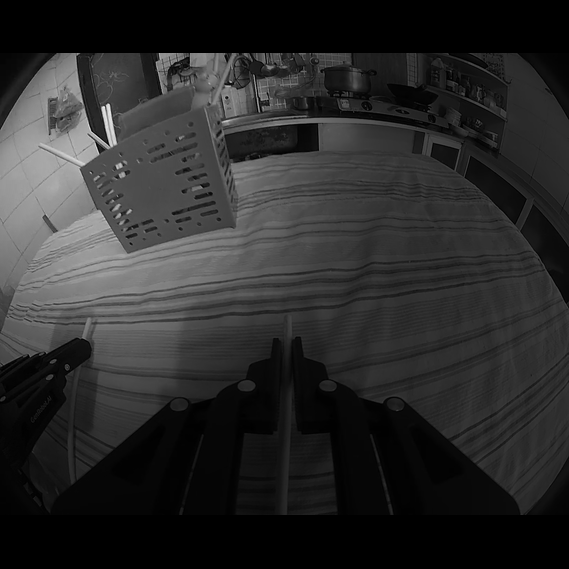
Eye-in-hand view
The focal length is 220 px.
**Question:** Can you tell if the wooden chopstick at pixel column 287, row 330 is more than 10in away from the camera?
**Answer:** no

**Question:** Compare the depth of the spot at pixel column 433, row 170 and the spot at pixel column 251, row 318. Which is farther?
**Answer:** the spot at pixel column 433, row 170

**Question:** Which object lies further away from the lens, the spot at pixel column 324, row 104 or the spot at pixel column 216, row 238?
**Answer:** the spot at pixel column 324, row 104

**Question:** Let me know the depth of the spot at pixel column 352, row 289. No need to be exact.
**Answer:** ~6in

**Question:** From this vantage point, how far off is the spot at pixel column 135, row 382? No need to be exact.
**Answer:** ~5in

